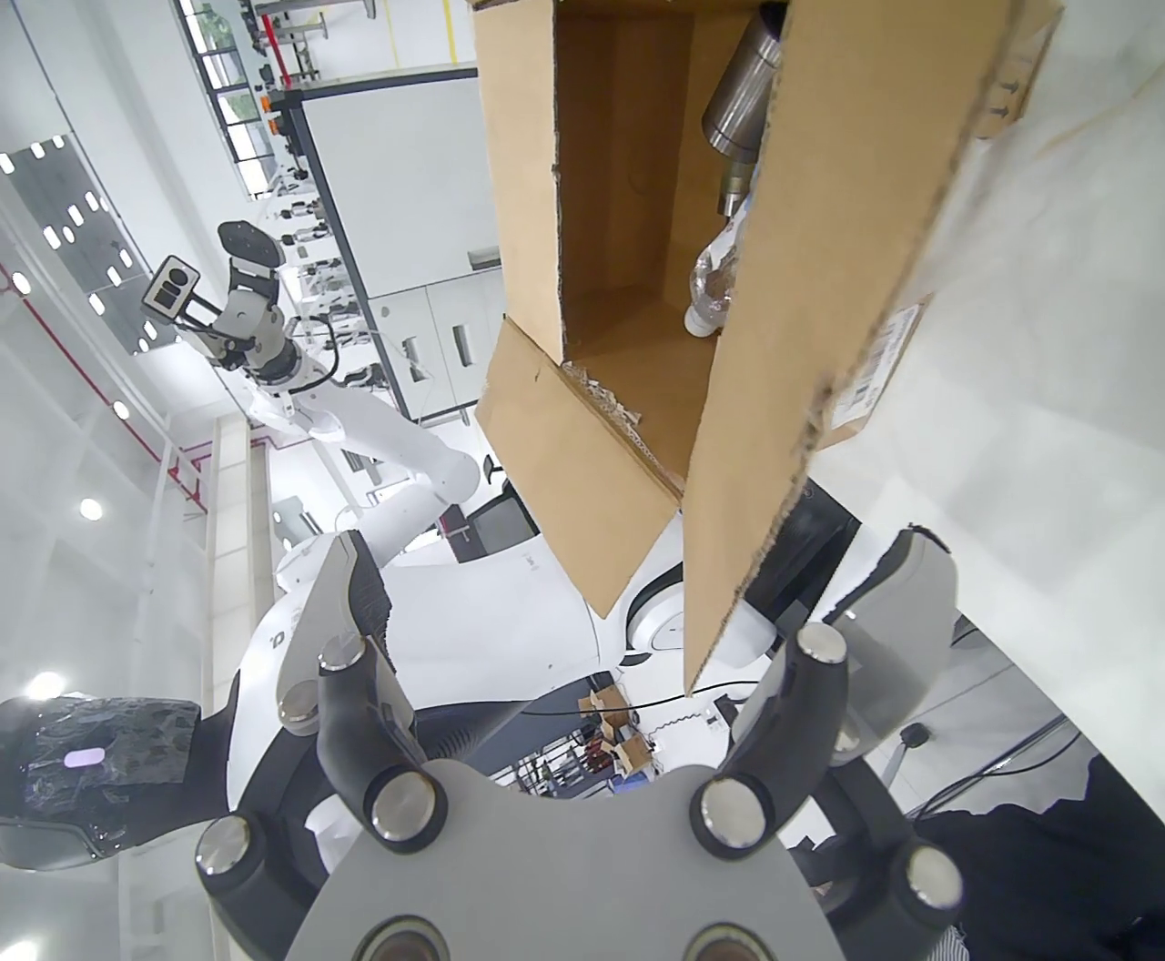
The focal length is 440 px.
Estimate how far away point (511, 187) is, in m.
0.337
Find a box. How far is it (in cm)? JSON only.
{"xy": [616, 419], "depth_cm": 32.1}
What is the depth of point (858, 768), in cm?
8.1
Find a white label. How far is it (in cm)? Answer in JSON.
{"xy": [879, 369], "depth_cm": 27.2}
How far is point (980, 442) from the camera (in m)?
0.248
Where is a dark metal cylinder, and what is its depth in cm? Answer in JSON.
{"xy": [734, 118], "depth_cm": 26.3}
